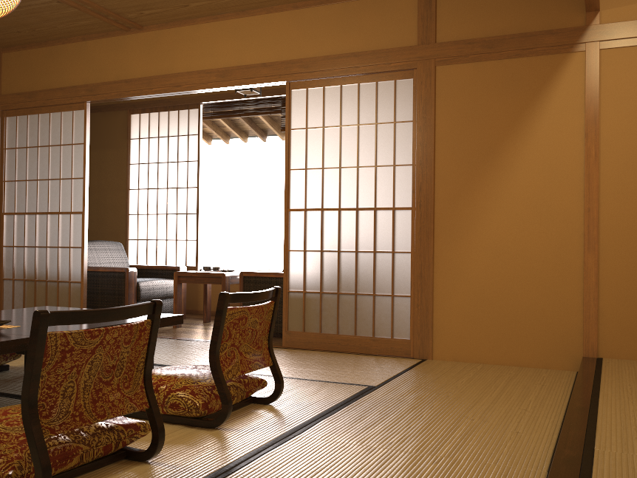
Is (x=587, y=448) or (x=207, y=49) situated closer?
(x=587, y=448)

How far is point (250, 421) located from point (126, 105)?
5.61 meters

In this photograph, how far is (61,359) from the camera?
188 cm

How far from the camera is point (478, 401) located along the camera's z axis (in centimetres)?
313

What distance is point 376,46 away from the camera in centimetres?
450

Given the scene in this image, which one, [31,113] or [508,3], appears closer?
[508,3]

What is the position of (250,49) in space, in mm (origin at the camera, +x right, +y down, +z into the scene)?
(-511, -1416, 4912)

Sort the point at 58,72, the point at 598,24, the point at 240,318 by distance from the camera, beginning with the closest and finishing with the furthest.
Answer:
the point at 240,318, the point at 598,24, the point at 58,72

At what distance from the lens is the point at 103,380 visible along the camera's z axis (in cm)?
201

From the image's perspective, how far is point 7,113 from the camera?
5980 mm

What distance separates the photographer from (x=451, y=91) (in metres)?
4.28

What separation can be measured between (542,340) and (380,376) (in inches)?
42.3

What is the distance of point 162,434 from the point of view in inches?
85.6

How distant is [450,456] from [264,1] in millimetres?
3586

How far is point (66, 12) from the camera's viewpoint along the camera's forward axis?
16.5 feet

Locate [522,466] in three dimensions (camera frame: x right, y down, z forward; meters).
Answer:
(0.69, 0.77, 2.20)

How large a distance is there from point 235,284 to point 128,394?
4.77m

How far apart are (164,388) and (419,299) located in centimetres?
209

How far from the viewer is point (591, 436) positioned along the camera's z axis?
223 cm

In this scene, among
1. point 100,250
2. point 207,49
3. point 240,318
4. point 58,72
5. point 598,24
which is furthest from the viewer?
point 100,250

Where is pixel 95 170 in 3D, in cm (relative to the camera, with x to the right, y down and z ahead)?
(-260, -80, 770)

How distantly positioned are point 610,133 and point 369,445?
8.34 feet

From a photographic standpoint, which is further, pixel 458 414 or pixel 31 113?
pixel 31 113
